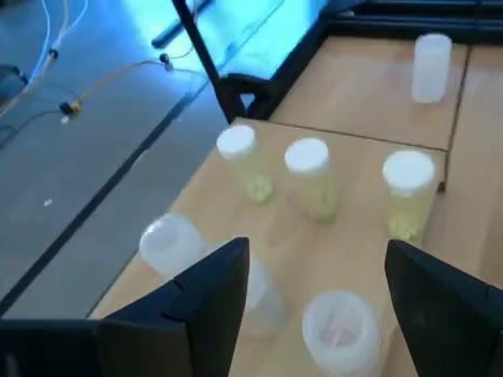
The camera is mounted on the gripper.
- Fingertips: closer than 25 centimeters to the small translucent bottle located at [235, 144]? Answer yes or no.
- yes
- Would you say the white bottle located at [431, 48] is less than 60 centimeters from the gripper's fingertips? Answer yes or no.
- yes
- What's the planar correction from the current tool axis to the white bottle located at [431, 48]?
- right: 12.2 centimeters and up: 7.5 centimeters
